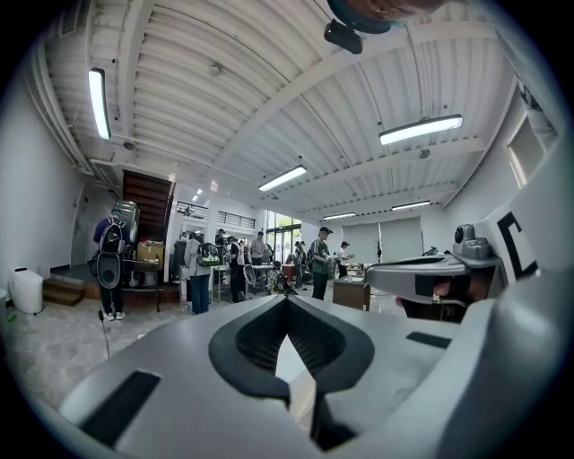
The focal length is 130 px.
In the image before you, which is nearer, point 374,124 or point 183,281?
point 374,124

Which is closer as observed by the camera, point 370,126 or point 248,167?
point 370,126

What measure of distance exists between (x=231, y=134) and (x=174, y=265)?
3.016m

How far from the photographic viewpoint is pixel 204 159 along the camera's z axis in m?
2.260

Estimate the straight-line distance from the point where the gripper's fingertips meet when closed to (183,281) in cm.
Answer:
295.2

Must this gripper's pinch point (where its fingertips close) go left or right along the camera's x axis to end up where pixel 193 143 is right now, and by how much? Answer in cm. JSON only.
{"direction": "left", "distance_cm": 159.3}

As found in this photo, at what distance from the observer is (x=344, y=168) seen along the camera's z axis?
2563 mm

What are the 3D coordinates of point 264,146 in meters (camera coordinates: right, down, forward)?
(-0.373, -1.407, 2.099)

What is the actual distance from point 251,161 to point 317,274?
8.435ft

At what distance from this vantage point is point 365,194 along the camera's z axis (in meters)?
3.610

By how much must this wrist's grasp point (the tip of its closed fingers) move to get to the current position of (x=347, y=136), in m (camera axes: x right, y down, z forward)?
(0.947, -1.482, 1.651)

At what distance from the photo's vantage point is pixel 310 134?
1.825 meters

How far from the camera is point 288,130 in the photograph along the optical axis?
5.788 ft

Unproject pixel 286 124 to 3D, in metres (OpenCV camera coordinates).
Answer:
(0.009, -1.488, 1.648)

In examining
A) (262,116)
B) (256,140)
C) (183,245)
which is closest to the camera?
(262,116)

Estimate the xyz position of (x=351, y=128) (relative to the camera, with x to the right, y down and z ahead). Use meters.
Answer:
(0.951, -1.461, 1.601)

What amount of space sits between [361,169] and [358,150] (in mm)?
502

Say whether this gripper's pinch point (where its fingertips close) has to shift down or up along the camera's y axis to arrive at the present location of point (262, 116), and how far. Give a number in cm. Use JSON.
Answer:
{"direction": "up", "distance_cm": 147.0}

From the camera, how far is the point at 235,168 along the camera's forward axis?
2673 millimetres

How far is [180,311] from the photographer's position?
6.272ft

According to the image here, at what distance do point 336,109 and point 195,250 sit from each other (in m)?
2.981

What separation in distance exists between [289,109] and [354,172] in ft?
5.885

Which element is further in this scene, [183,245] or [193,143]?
[183,245]

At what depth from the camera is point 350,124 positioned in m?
1.527

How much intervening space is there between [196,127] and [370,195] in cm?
450.3

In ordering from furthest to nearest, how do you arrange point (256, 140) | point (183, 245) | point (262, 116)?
1. point (183, 245)
2. point (256, 140)
3. point (262, 116)

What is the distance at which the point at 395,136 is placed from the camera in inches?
48.26
